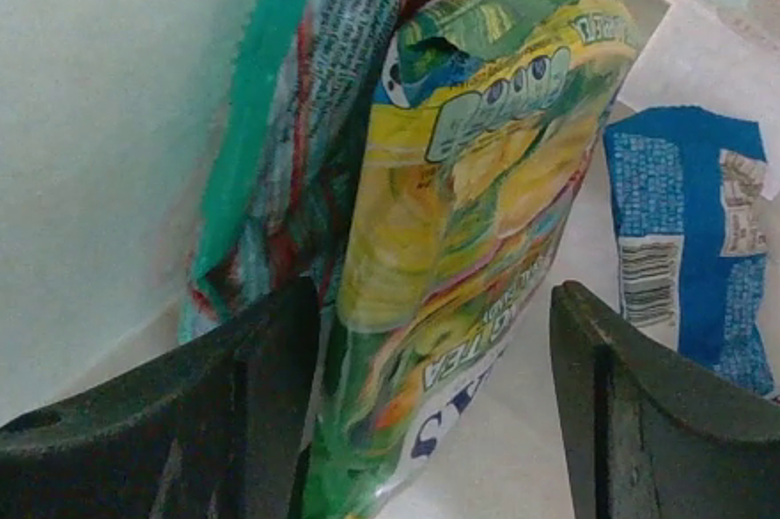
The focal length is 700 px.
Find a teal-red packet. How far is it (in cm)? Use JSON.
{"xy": [296, 108], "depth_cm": 13.0}
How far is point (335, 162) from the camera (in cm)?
14.2
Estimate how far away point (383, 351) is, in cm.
13.9
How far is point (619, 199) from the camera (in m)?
0.231
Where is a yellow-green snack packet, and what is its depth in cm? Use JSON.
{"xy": [474, 197], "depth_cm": 13.4}
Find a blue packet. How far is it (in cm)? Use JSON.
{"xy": [686, 234], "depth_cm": 23.0}
